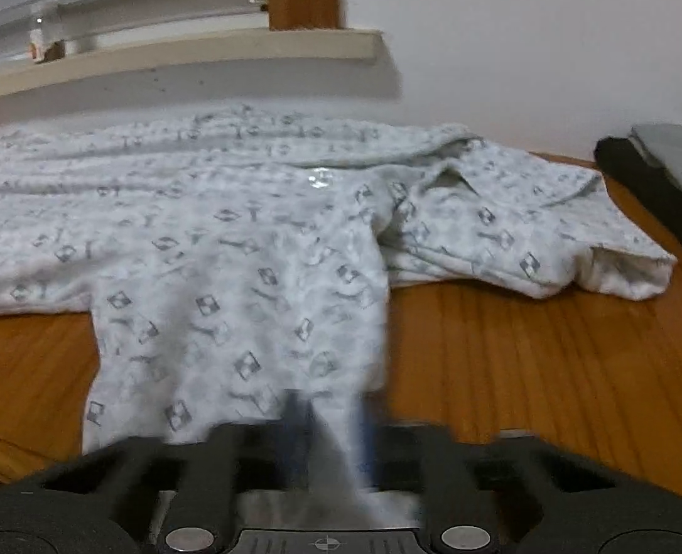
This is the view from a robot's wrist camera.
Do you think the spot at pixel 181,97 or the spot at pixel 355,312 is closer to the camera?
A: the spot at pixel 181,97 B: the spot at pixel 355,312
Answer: B
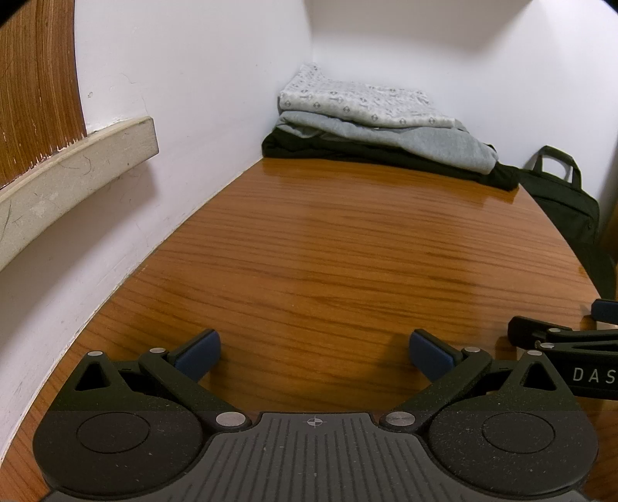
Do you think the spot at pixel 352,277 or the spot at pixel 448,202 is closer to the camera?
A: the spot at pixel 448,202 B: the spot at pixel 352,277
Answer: B
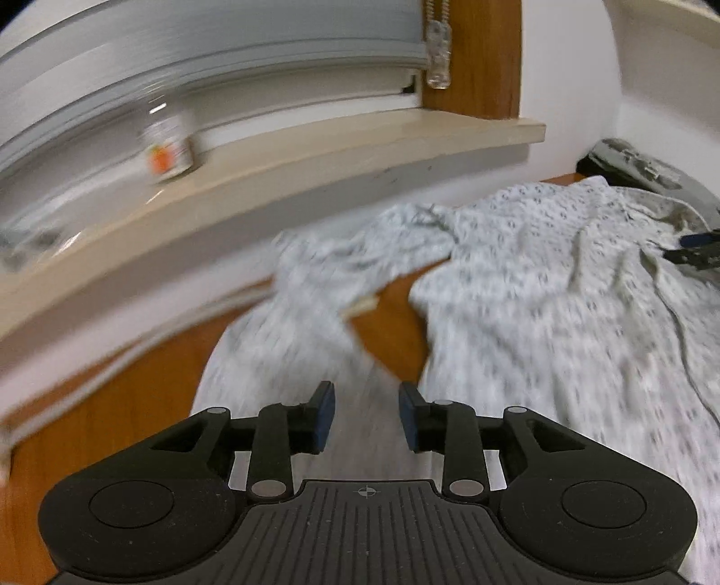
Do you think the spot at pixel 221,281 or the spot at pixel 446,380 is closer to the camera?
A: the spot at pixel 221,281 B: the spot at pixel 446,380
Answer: B
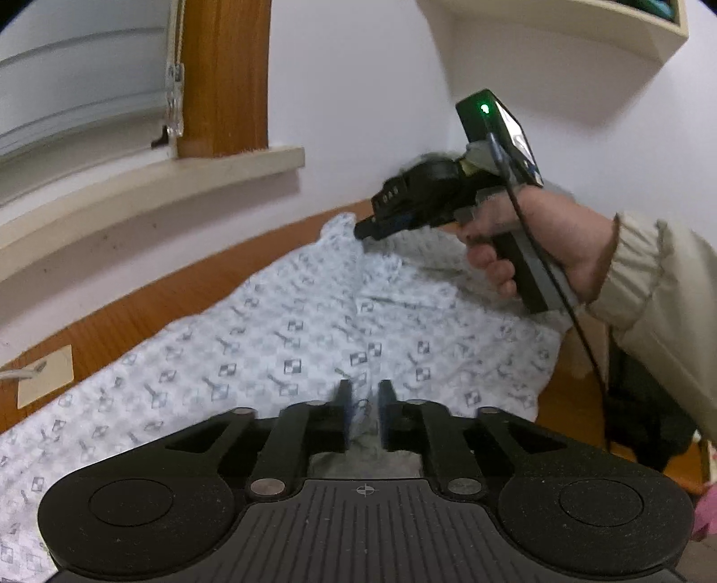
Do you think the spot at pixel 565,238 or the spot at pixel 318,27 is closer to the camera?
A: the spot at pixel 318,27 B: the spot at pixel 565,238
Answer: B
